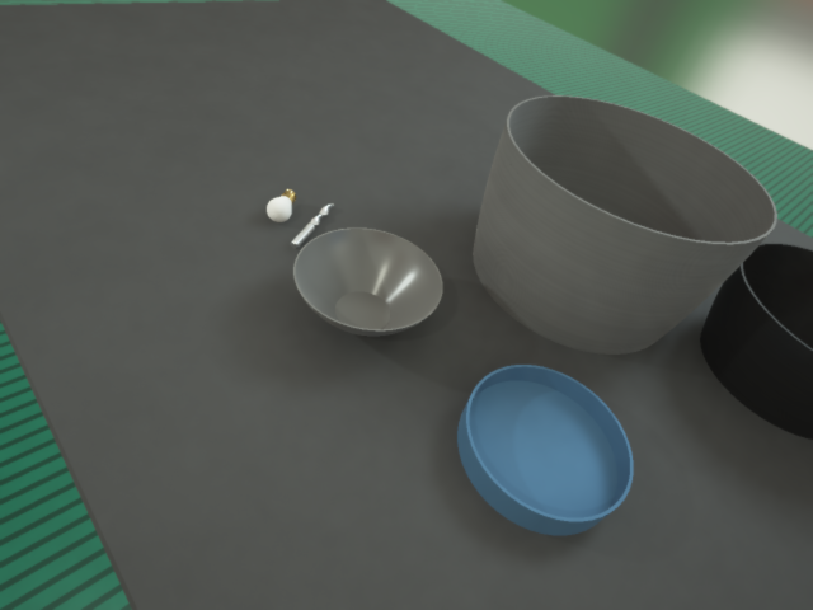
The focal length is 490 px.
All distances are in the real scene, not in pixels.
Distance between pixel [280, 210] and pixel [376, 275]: 103 millimeters
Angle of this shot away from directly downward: 46°
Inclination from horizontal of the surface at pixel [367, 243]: 57°
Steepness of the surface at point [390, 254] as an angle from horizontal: 54°
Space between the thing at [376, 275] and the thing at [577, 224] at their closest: 54 millimeters
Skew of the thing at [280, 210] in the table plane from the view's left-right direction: 77°
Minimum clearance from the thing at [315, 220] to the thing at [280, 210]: 16 millimeters
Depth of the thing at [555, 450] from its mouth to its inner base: 16 millimeters
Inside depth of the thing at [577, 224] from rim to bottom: 117 millimeters
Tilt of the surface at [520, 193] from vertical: 2°
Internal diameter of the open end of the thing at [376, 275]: 102 millimeters
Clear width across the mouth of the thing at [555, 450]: 102 millimeters
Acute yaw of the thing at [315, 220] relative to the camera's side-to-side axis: 70°
